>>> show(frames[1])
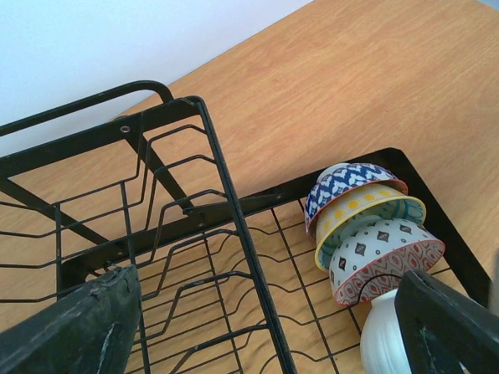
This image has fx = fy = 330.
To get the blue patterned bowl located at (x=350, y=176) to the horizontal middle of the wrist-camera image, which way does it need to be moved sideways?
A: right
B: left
B
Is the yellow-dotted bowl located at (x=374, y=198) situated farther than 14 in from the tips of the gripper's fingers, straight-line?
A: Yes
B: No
B
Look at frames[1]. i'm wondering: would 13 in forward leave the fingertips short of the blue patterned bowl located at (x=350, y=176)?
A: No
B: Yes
A
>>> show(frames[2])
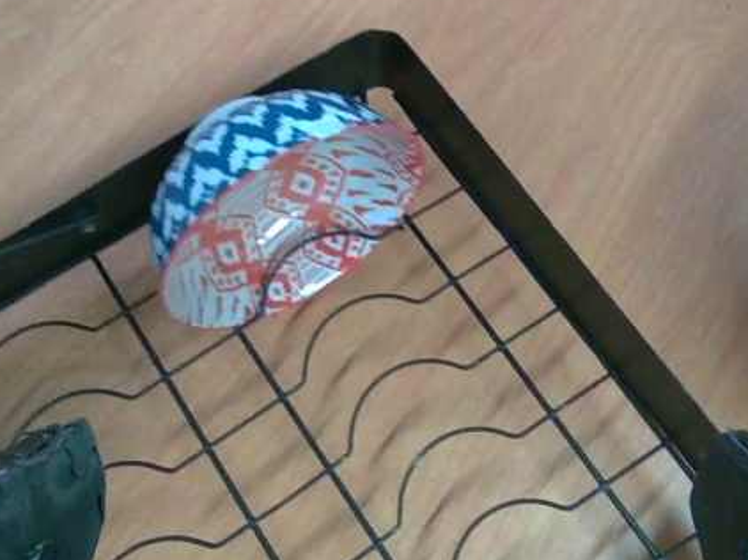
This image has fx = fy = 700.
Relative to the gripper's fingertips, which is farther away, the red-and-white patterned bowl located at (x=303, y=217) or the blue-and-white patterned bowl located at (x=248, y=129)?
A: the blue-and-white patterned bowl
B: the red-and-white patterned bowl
B
